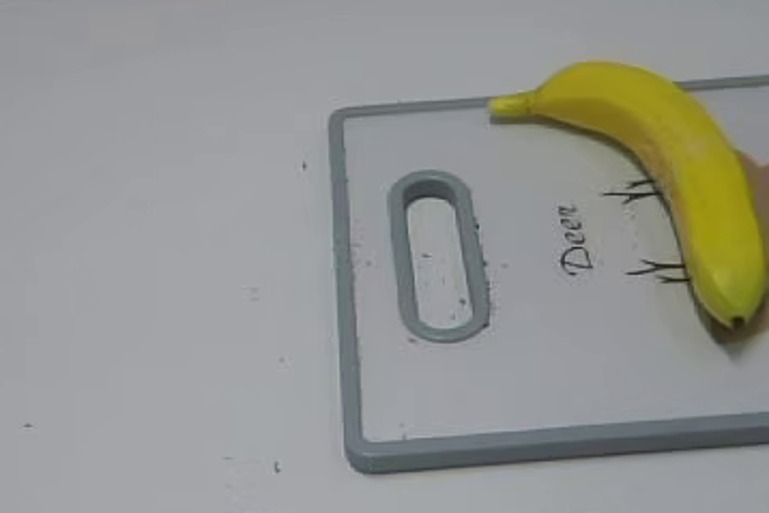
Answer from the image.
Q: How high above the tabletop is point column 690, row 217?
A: about 2.7 centimetres
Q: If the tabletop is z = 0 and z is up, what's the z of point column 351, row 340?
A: about 0.0 centimetres
